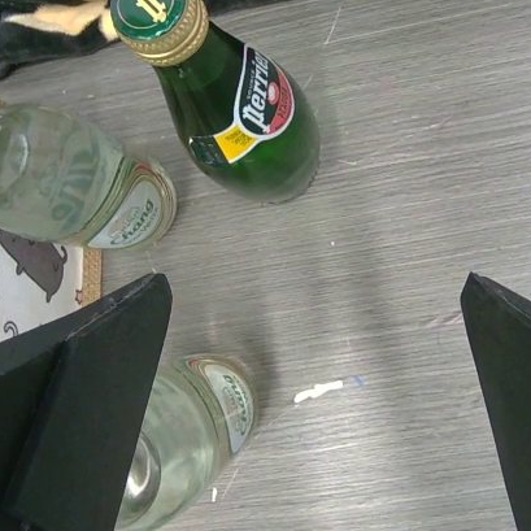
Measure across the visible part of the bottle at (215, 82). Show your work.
True size ~ 4.5 cm
Endpoints: (174, 124), (250, 48)
Apparent size = sqrt((250 - 174)**2 + (124 - 48)**2) = 107 px
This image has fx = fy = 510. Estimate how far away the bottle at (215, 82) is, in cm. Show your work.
Distance from the camera = focal length * true size / apparent size = 510 * 4.5 / 107 = 21.4 cm
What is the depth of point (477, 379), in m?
0.30
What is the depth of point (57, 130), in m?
0.23
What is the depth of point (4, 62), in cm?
35.5
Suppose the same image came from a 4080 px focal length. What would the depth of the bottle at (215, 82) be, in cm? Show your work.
Distance from the camera = focal length * true size / apparent size = 4080 * 4.5 / 107 = 171.6 cm
